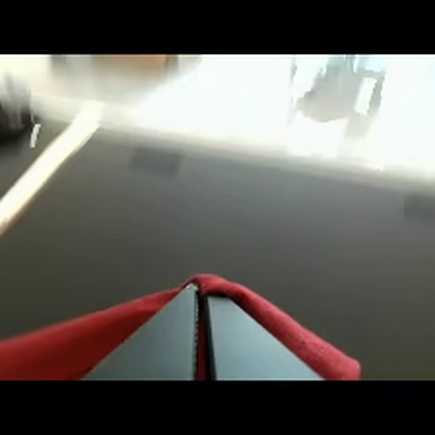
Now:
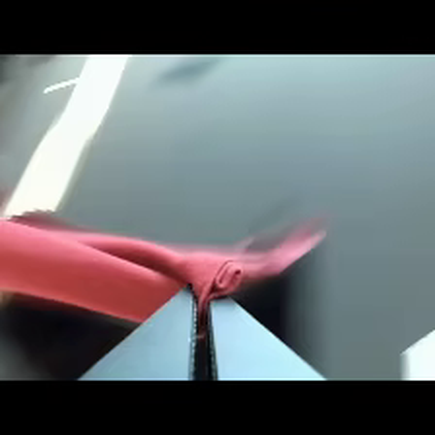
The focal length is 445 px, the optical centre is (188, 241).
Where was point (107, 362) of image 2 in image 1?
on the gripper
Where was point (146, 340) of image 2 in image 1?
on the gripper
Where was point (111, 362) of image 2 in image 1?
on the gripper
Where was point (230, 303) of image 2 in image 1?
on the gripper
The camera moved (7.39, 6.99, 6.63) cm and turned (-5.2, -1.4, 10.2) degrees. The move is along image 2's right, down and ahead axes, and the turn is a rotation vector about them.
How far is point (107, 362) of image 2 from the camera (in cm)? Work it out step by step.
Same point in image 1: it moves with the camera, so can't triangulate
Depth ≈ 10.6 cm
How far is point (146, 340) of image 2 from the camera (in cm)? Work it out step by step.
Same point in image 1: it moves with the camera, so can't triangulate
Depth ≈ 11.7 cm
